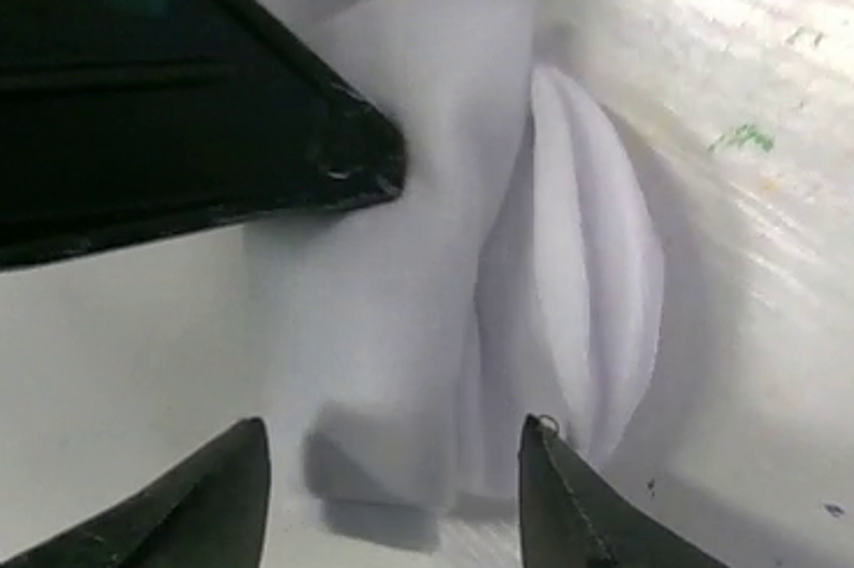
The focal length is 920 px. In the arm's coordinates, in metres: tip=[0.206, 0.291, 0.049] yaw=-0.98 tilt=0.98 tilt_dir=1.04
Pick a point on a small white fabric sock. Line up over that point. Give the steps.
Small white fabric sock: at (467, 304)
Going straight down, the gripper lands at: (466, 429)
Offset right in the picture ≈ 0.000 m
Offset up in the picture ≈ 0.024 m
Picture right, in the arm's axes = (cos(yaw), sin(yaw)) = (cos(-0.98), sin(-0.98)) = (0.557, -0.830)
Picture up, in the arm's axes = (-sin(yaw), cos(yaw)) = (0.830, 0.557)
Move = offset right × picture right + offset up × picture up = 0.000 × (0.557, -0.830) + 0.024 × (0.830, 0.557) = (0.020, 0.013) m
New position = tip + move = (0.206, 0.291) + (0.020, 0.013) = (0.226, 0.304) m
Length of the move = √(0.020² + 0.013²) = 0.024 m
Already lined up (within 0.02 m)? 0.024 ≥ 0.02, so no
